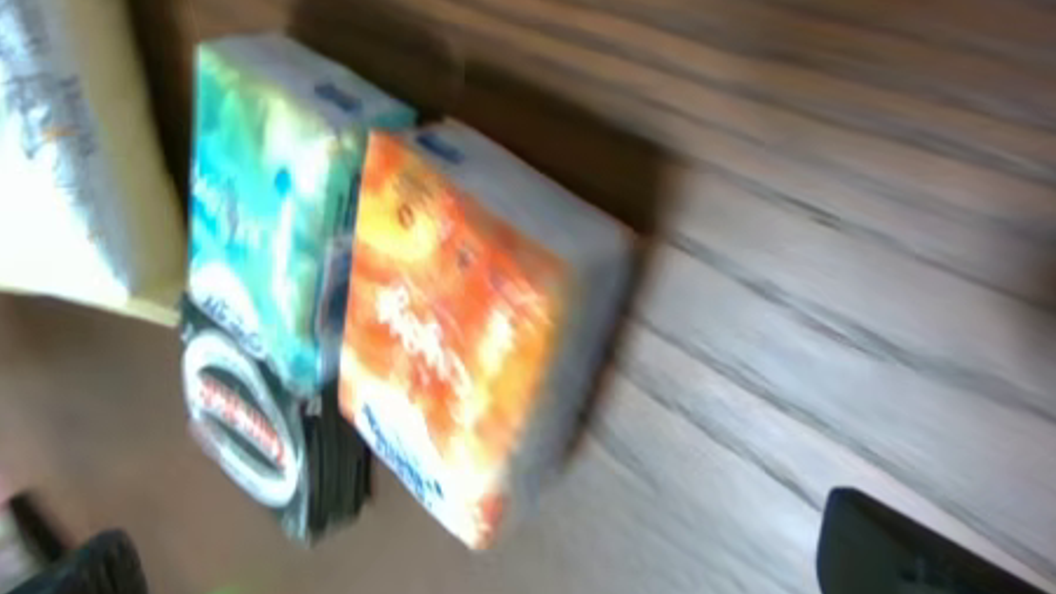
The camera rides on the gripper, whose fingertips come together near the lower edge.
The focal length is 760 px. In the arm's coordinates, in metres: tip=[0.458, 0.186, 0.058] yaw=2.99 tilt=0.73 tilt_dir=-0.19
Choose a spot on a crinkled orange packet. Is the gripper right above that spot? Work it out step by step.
Crinkled orange packet: pixel (493, 261)
Going straight down, the gripper lands at: (703, 374)
Error right in the image ≈ -0.029 m
Error up in the image ≈ 0.023 m
Image right, in the arm's axes = (cos(yaw), sin(yaw)) = (cos(2.99), sin(2.99)) = (-0.989, 0.151)
Image up, in the arm's axes = (-sin(yaw), cos(yaw)) = (-0.151, -0.989)
Move = error right × image right + error up × image up = -0.029 × (-0.989, 0.151) + 0.023 × (-0.151, -0.989) = (0.025, -0.027) m
New position = tip + move = (0.458, 0.186) + (0.025, -0.027) = (0.483, 0.159) m
Distance to move = √(0.025² + (-0.027)²) = 0.037 m
Lined up (within 0.02 m)? 0.037 ≥ 0.02, so no
